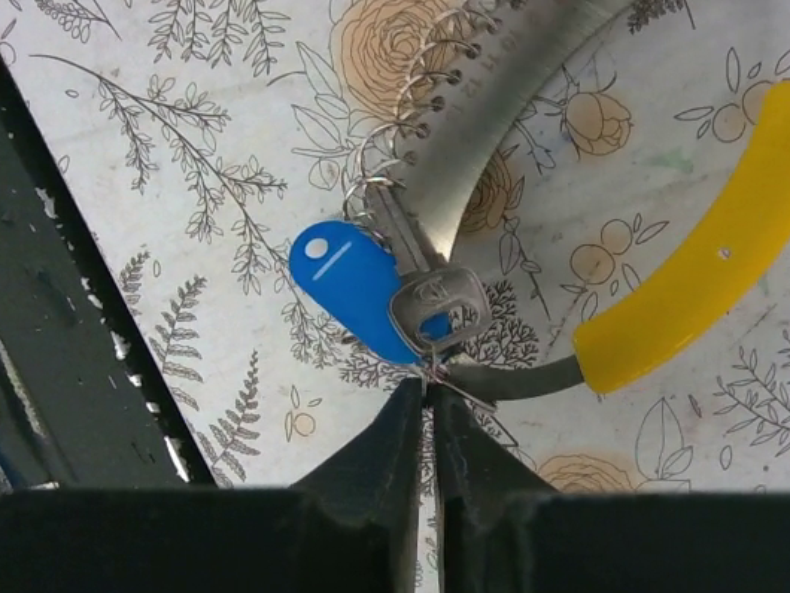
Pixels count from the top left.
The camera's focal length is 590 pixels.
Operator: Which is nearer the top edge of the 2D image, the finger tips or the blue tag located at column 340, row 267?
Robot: the blue tag located at column 340, row 267
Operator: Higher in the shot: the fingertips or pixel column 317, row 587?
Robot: the fingertips
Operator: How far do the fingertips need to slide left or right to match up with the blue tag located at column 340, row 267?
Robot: left 0.022 metres
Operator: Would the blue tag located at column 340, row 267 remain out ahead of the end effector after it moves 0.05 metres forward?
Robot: no
